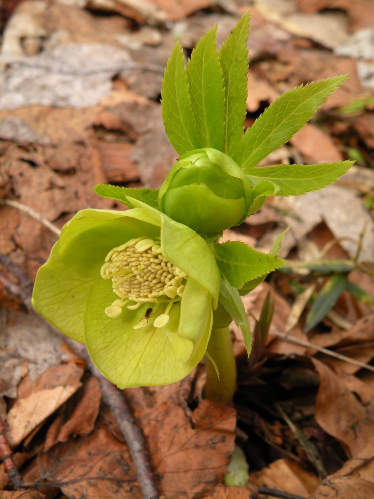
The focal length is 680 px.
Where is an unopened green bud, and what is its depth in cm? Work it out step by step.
Pixel: (206, 191)
Edges: (161, 186), (251, 197)
Apparent size = √((251 - 161)² + (197 - 186)²) = 91 px
True size ≈ 2.4 cm
Depth = focal length × true size / apparent size = 680 × 2.4 / 91 = 17.9 cm
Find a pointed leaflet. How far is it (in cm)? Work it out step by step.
Pixel: (235, 82)
Edges: (231, 155), (248, 10)
Apparent size = √((248 - 231)² + (155 - 10)²) = 146 px
True size ≈ 4.1 cm
Depth = focal length × true size / apparent size = 680 × 4.1 / 146 = 19.1 cm
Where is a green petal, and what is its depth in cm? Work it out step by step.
Pixel: (81, 264)
Edges: (46, 318), (117, 211)
Apparent size = √((117 - 46)² + (318 - 211)²) = 128 px
True size ≈ 3.6 cm
Depth = focal length × true size / apparent size = 680 × 3.6 / 128 = 19.1 cm
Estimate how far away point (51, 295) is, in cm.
18.9
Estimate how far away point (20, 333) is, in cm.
25.1
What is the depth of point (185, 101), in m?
0.192
